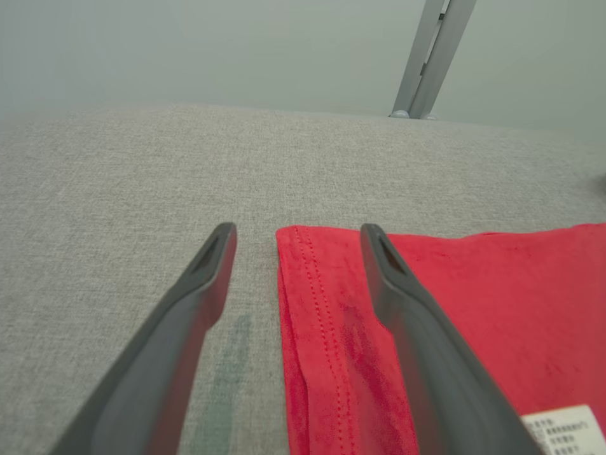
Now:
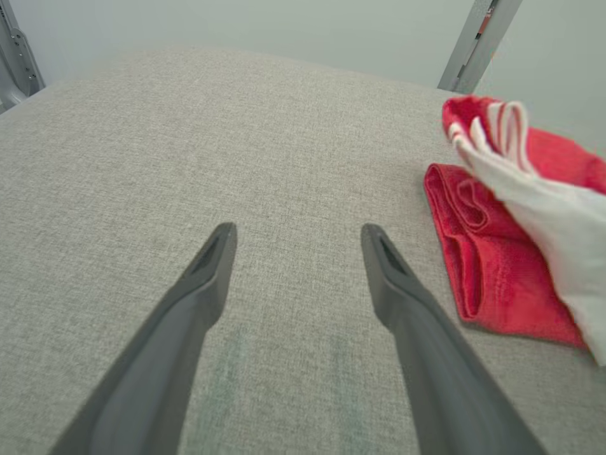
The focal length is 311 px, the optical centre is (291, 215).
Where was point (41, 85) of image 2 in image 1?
out of view
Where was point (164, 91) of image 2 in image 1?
[5, 226]
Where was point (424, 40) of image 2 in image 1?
[375, 46]
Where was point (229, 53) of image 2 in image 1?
[123, 119]
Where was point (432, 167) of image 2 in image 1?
hidden
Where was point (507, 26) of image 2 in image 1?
[466, 20]
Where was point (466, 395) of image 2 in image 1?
on the gripper
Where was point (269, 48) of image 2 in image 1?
[196, 77]
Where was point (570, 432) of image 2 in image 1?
out of view
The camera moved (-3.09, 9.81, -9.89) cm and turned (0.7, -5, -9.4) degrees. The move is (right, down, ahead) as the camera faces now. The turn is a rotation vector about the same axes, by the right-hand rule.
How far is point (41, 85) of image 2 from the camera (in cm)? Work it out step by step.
In image 1: out of view, so can't triangulate
Estimated depth ~ 74.1 cm
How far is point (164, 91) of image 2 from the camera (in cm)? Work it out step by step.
In image 1: (5, 226)
Lens distortion: too large to triangulate
Estimated depth ~ 28.5 cm
